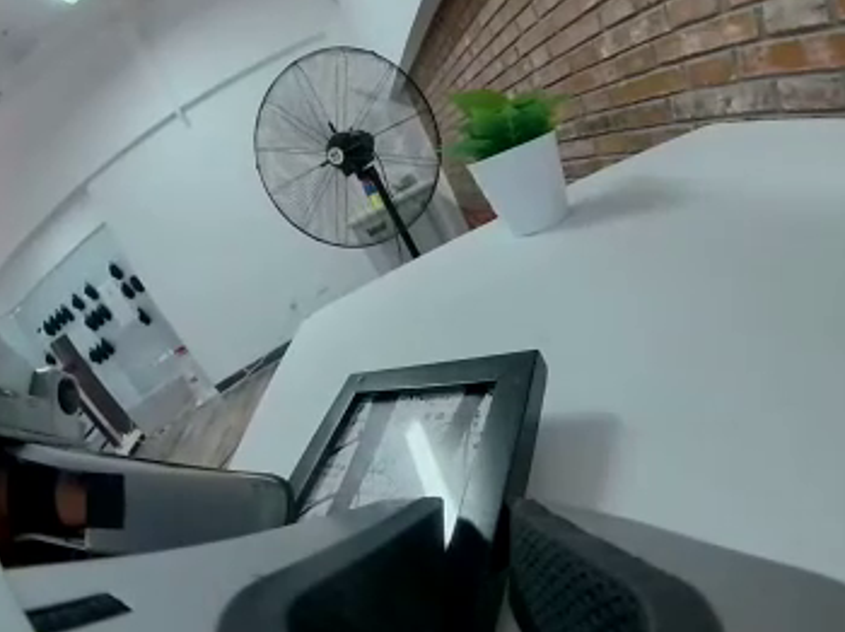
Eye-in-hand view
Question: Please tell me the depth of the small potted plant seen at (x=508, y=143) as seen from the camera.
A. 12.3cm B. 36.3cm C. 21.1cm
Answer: B

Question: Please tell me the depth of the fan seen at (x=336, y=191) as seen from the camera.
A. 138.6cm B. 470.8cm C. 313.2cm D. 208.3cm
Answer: A

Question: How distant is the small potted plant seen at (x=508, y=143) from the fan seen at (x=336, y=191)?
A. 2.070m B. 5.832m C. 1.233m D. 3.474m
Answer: C

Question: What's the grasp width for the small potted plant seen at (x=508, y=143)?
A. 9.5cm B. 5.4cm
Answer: A

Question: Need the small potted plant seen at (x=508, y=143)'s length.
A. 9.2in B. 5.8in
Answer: B

